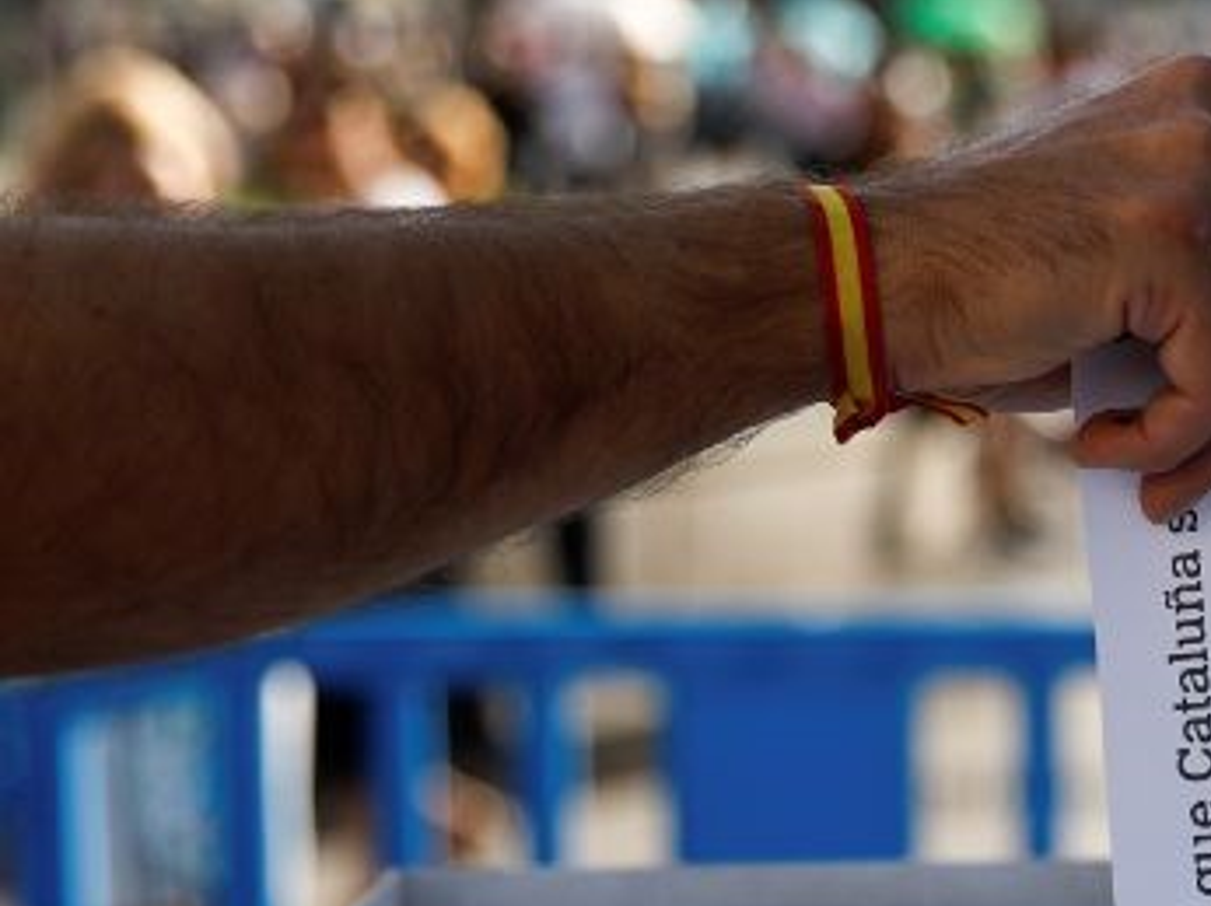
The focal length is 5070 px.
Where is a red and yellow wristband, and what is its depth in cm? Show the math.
Location: (859, 316)
Endpoints: (820, 183), (887, 414)
Size in pixels = √((887 - 820)² + (414 - 183)²) = 241 px
True size ≈ 5.8 cm
Depth = focal length × true size / size in pixels = 5070 × 5.8 / 241 = 122.0 cm
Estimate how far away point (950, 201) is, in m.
1.21
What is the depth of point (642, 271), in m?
1.21
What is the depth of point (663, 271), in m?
1.21
